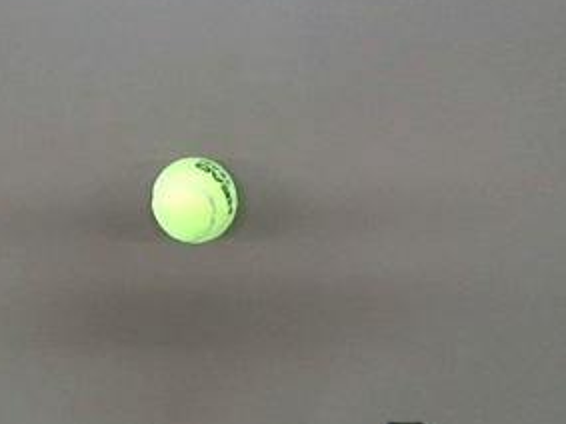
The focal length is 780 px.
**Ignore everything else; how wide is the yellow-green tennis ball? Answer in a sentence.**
It measures about 2.6 inches.

